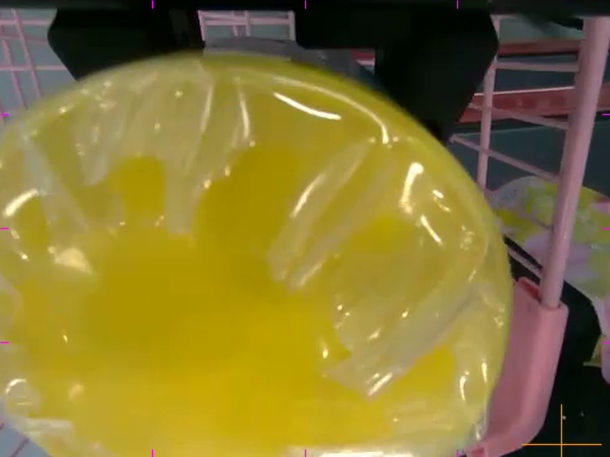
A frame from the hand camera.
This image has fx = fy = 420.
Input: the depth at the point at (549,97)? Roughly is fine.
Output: 0.38 m.
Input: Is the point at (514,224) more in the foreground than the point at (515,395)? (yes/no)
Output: No.
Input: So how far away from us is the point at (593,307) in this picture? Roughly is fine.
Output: 0.23 m.
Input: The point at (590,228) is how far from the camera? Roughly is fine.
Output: 0.30 m.
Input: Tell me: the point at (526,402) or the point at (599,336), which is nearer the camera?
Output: The point at (526,402).
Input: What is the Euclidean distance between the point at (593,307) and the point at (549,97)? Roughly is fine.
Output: 0.24 m.
